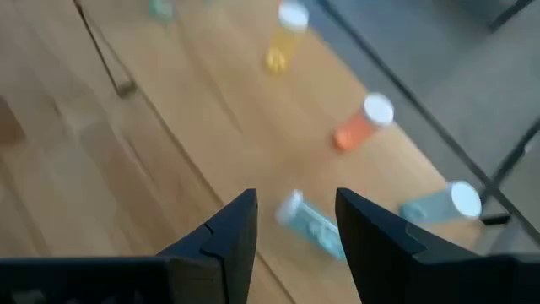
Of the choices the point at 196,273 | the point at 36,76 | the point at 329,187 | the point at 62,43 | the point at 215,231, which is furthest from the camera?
the point at 62,43

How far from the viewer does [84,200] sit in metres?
0.322

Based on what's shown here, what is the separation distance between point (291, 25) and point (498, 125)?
90.94 inches

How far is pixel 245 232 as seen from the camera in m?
0.077

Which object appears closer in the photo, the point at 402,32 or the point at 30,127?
the point at 30,127

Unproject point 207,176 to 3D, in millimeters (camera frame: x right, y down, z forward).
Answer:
(-54, 19, 221)

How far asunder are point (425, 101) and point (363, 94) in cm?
178.6

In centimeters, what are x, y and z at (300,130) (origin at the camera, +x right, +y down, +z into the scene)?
(2.4, -2.1, 25.9)

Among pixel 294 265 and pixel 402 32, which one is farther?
pixel 402 32

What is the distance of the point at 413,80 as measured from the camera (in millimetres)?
1859

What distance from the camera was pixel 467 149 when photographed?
1.749 meters

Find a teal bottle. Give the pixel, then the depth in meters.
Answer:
(311, 223), 0.219 meters

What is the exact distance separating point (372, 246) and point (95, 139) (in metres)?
0.381

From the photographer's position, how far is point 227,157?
9.09 inches

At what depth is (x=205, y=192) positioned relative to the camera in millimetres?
365

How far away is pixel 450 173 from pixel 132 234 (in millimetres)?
1795

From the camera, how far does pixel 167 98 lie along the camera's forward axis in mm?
236

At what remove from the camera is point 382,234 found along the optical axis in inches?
2.75
